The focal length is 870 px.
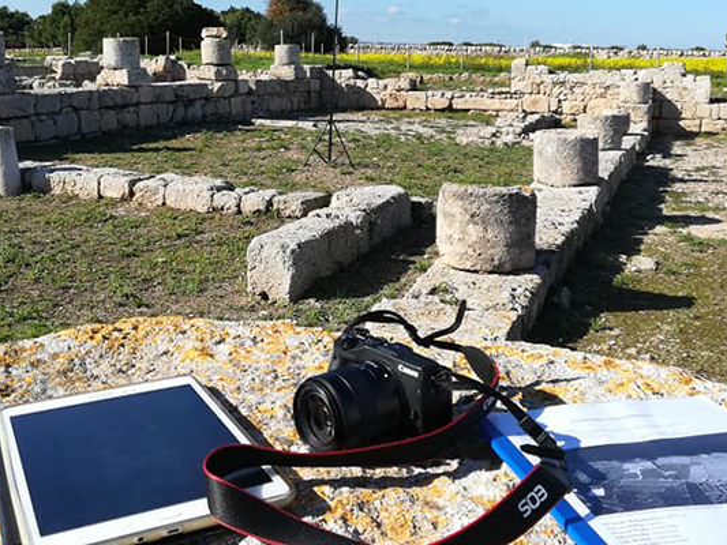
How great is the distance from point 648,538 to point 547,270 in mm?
6163

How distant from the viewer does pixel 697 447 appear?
188 cm

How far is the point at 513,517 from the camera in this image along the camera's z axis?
148cm

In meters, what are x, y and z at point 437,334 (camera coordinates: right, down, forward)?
(0.18, 0.15, 2.09)

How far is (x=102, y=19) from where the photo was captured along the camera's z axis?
42.3m

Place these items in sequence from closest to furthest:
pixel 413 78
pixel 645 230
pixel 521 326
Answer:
pixel 521 326 → pixel 645 230 → pixel 413 78

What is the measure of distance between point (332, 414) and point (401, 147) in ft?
49.2

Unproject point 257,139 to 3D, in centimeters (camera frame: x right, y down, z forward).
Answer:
(-215, -269, 1750)

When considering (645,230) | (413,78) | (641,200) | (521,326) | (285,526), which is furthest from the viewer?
(413,78)

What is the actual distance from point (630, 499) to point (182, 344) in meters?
1.39

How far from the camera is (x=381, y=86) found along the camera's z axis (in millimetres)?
25067

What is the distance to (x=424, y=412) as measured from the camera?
6.01 ft

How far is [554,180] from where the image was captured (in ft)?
36.3

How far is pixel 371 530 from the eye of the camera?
165cm

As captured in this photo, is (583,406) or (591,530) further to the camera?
(583,406)

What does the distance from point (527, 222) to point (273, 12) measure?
182 feet

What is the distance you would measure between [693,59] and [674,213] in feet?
102

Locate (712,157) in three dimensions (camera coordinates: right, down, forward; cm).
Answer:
(667, -221, 1706)

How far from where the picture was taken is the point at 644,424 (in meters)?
1.96

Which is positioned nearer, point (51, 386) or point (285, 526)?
point (285, 526)

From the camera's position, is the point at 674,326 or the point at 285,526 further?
the point at 674,326

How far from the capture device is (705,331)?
7017mm

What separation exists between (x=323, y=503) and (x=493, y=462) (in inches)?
16.3
